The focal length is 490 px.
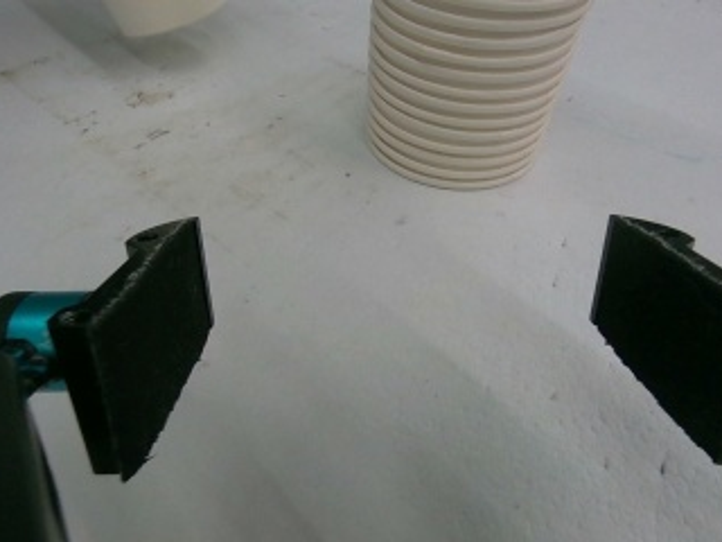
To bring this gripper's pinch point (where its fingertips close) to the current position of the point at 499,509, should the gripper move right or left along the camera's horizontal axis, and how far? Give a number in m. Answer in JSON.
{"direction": "right", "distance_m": 0.021}

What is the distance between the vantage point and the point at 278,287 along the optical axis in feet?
0.484

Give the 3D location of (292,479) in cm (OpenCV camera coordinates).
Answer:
(-1.6, 4.7, 11.1)

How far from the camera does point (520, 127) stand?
168 millimetres

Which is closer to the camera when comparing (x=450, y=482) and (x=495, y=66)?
(x=450, y=482)

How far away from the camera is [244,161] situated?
189mm

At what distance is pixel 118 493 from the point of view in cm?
11.1

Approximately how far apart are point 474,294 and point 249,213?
8.1 centimetres

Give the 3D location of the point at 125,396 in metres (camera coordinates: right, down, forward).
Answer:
(-0.034, 0.018, 0.071)

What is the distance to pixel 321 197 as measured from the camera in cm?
17.6

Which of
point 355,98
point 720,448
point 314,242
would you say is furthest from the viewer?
point 355,98

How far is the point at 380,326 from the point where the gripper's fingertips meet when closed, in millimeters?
28

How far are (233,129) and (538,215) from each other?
0.126 meters

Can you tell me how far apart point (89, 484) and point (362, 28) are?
252mm

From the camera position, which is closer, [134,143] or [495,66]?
[495,66]

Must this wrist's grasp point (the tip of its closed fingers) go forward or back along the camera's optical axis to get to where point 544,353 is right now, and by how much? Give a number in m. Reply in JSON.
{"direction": "forward", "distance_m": 0.021}

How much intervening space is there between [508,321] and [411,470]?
5.2 centimetres

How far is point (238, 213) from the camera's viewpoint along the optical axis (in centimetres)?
17.0

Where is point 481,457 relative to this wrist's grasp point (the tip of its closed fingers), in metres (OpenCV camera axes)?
(0.019, 0.037, 0.002)

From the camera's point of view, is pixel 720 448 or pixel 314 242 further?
pixel 314 242

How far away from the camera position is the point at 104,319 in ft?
0.221

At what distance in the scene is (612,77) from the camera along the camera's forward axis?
24.2 centimetres

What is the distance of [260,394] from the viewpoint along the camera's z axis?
0.125 meters

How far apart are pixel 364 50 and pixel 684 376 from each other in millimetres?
224

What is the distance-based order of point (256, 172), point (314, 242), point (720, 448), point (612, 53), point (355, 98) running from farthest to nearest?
point (612, 53), point (355, 98), point (256, 172), point (314, 242), point (720, 448)

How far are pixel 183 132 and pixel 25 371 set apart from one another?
0.153 meters

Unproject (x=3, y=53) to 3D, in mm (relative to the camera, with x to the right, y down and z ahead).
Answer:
(-181, -111, 247)
